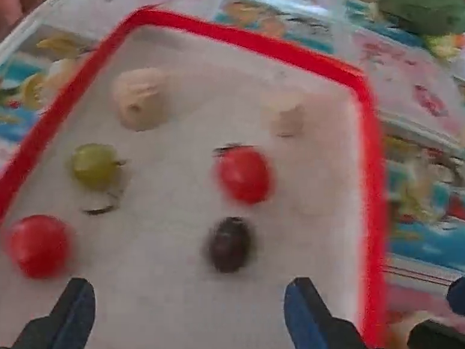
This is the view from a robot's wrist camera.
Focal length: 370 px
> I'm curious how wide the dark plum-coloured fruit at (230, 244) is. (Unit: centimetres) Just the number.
2.3
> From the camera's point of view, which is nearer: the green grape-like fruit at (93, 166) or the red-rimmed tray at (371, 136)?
green grape-like fruit
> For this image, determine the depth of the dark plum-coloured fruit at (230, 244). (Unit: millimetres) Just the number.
172
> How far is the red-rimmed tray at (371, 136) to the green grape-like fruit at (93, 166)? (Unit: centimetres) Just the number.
17.8
